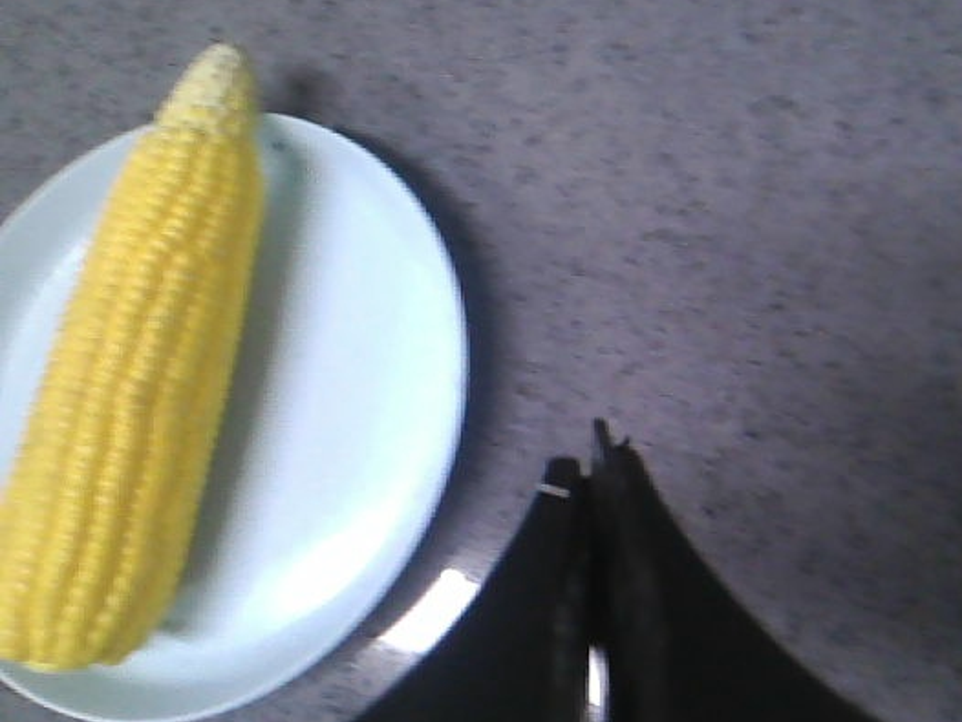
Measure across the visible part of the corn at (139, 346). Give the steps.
Physical size ≈ 17.9 cm
Edge pixels: (59, 667), (214, 47)
Apparent size = sqrt((214 - 59)^2 + (667 - 47)^2) = 639 px
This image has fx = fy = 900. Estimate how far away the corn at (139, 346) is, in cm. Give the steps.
Depth = focal length * physical size / apparent size = 900 * 17.9 / 639 = 25.2 cm
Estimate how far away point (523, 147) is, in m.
0.291
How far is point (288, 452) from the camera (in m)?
0.279
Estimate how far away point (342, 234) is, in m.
0.291
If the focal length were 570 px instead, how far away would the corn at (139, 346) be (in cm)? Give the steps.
Depth = focal length * physical size / apparent size = 570 * 17.9 / 639 = 16.0 cm
